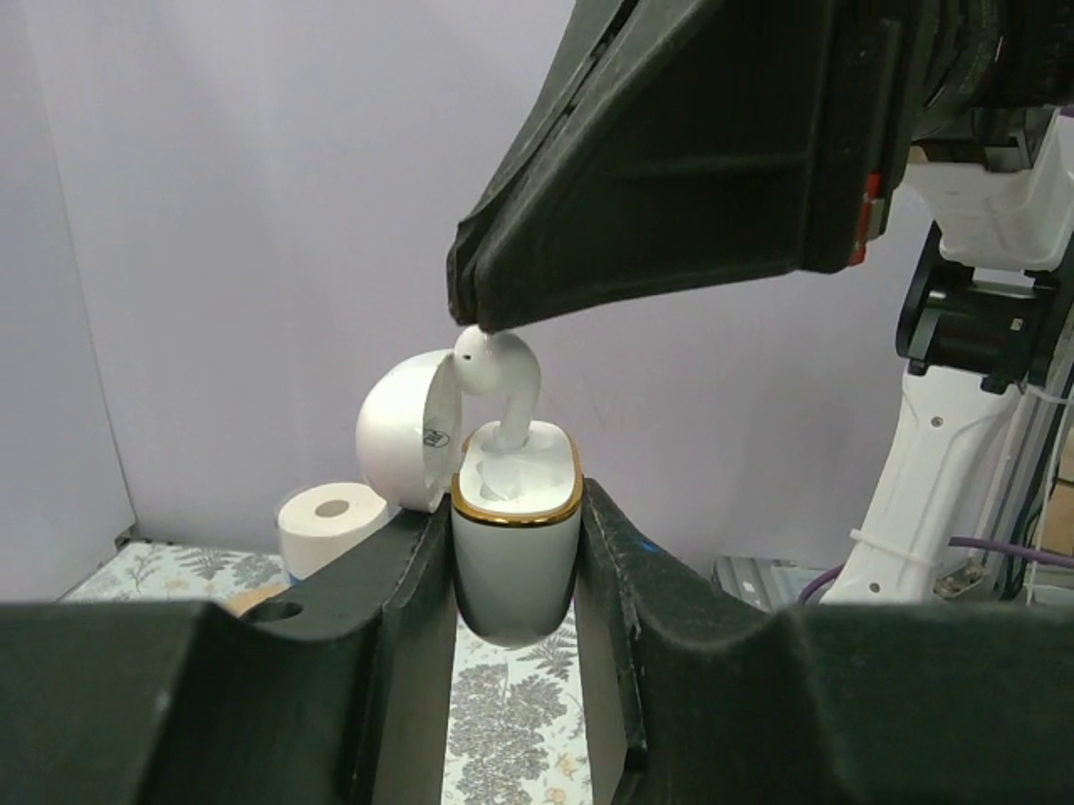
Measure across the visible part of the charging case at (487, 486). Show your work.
Physical size ~ 4.9 cm
Opposite edges: (401, 365), (569, 602)
Apparent size = sqrt((569 - 401)**2 + (602 - 365)**2) = 291 px
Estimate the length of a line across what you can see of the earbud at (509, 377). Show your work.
Physical size ~ 1.2 cm
Opposite edges: (482, 395), (536, 360)
Apparent size = sqrt((536 - 482)**2 + (395 - 360)**2) = 64 px
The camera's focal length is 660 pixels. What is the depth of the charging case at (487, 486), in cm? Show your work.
Distance from the camera = focal length * physical size / apparent size = 660 * 4.9 / 291 = 11.1 cm
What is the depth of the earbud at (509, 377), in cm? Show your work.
Distance from the camera = focal length * physical size / apparent size = 660 * 1.2 / 64 = 12.4 cm
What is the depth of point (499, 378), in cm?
11.9
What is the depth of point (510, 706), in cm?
58.2
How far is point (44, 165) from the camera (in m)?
0.682
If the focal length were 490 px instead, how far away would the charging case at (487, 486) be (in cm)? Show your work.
Distance from the camera = focal length * physical size / apparent size = 490 * 4.9 / 291 = 8.3 cm
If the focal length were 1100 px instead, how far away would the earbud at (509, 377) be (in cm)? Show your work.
Distance from the camera = focal length * physical size / apparent size = 1100 * 1.2 / 64 = 20.6 cm
